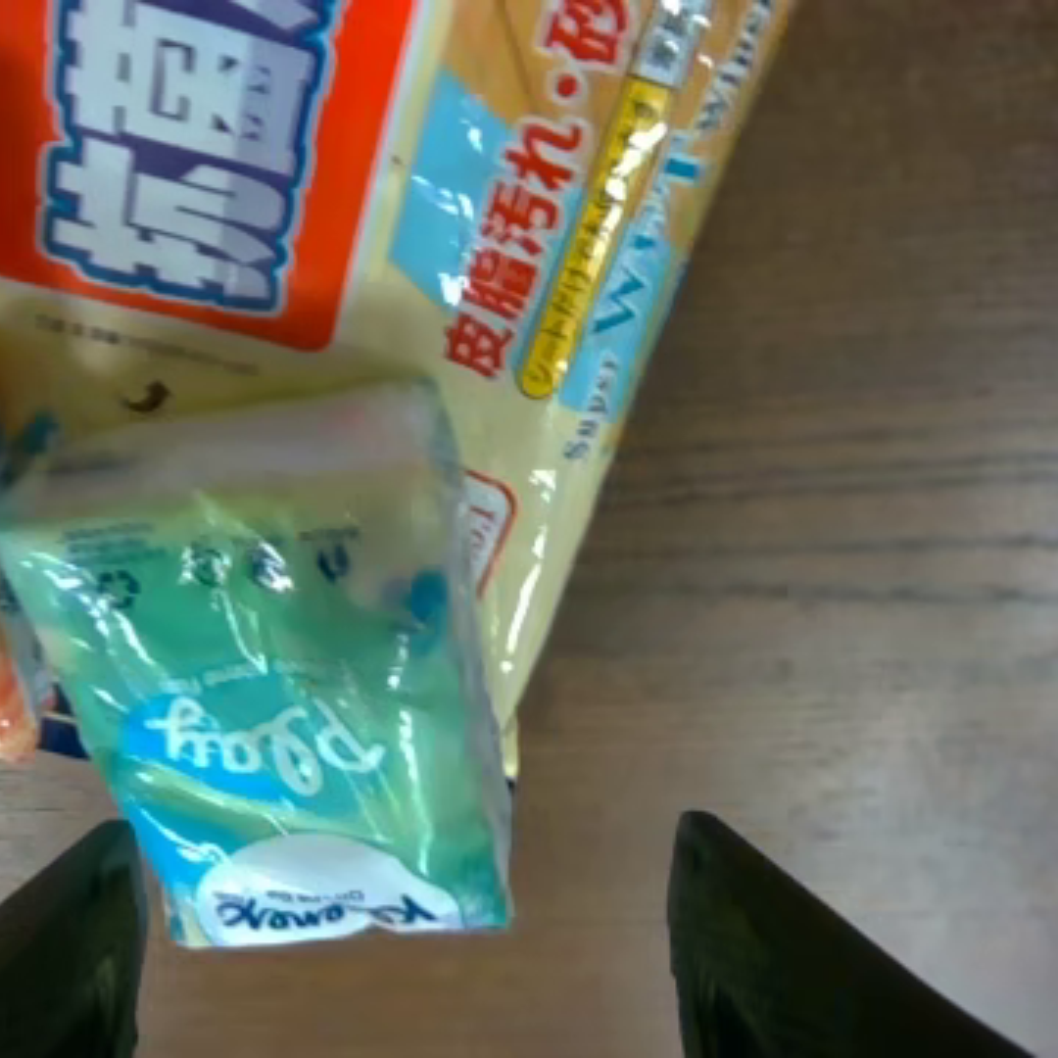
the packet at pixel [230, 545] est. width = 4.5 cm
